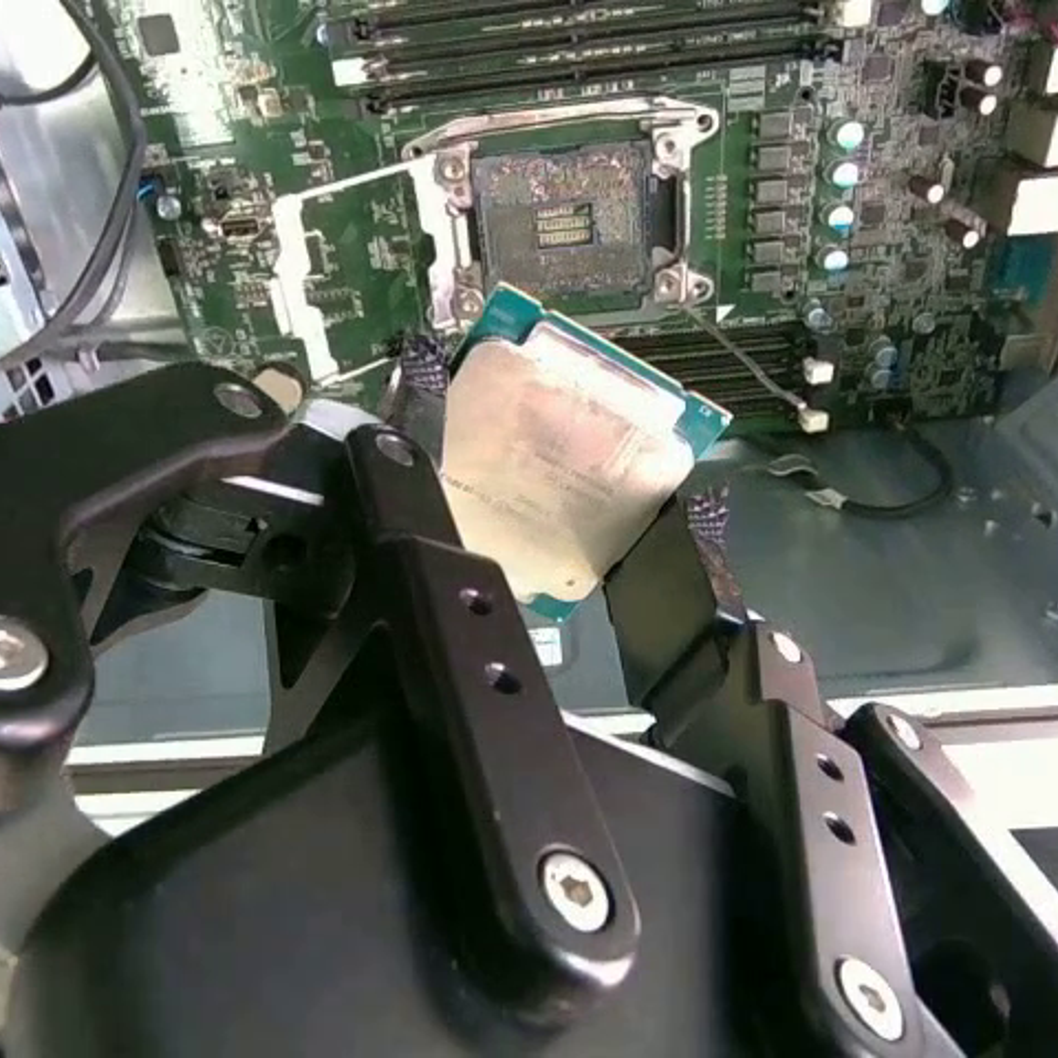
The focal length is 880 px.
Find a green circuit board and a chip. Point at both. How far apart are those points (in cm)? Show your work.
Green circuit board: pixel (631, 159), depth: about 28.3 cm
Chip: pixel (563, 214), depth: about 29.5 cm
Offset across the image: about 2.5 cm
Depth offset = 29.5 - 28.3 = 1.2 cm
Straight-line distance = sqrt(offset across the image^2 + depth offset^2) = sqrt(2.5^2 + 1.2^2) = 2.8 cm
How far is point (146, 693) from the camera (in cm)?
26.2
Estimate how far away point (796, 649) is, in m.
0.123
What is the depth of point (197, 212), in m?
0.300
